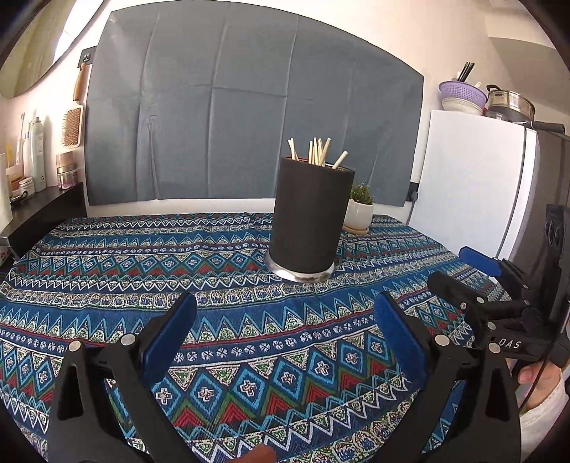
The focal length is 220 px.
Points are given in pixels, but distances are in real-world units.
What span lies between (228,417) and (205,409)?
19 millimetres

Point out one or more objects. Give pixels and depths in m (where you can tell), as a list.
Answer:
- patterned tablecloth (143, 256): 0.298 m
- white pot (359, 213): 0.496 m
- dark shelf (42, 206)
- black cylindrical holder (306, 220): 0.283 m
- white fridge (463, 185): 0.627 m

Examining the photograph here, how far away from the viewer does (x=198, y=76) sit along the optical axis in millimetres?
427

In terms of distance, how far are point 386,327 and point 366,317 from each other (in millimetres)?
182

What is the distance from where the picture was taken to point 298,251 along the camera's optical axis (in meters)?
0.301

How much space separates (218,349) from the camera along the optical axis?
183 millimetres

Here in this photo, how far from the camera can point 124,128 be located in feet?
1.363

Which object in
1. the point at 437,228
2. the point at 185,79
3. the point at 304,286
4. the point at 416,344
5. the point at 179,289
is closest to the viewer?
the point at 416,344

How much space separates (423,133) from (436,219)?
377 mm

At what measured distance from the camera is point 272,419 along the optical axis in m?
0.126

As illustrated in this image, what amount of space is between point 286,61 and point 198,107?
0.276 meters

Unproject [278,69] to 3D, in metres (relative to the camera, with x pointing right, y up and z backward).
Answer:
(-0.015, 0.449, -0.485)

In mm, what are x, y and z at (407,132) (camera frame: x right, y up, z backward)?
(493, 398, -711)

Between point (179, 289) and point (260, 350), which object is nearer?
point (260, 350)

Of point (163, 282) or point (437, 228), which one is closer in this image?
point (163, 282)

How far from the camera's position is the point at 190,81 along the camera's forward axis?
1.399 ft

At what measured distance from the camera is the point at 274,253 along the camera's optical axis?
32.7cm

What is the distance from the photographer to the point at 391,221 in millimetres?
657
